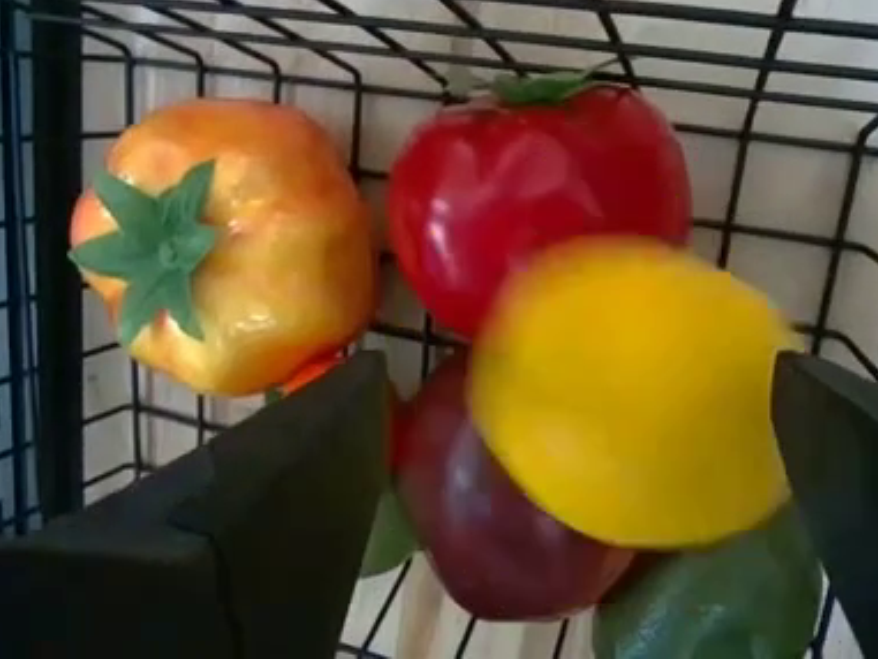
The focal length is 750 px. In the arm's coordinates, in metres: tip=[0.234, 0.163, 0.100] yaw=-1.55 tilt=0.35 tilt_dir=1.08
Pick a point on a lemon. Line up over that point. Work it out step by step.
Lemon: at (630, 390)
Going straight down, the gripper lands at: (609, 344)
Gap right in the picture ≈ 0.005 m
Gap up in the picture ≈ -0.007 m
Picture right, in the arm's axes = (cos(yaw), sin(yaw)) = (cos(-1.55), sin(-1.55)) = (0.021, -1.000)
Picture up, in the arm's axes = (-sin(yaw), cos(yaw)) = (1.000, 0.021)
Move = gap right · picture right + gap up · picture up = 0.005 · (0.021, -1.000) + (-0.007) · (1.000, 0.021) = (-0.007, -0.005) m
Goal = tip + move = (0.234, 0.163) + (-0.007, -0.005) = (0.227, 0.158) m
Length of the move = √((-0.007)² + (-0.005)²) = 0.009 m
Lined up before moving (within 0.02 m)? 0.009 < 0.02, so yes
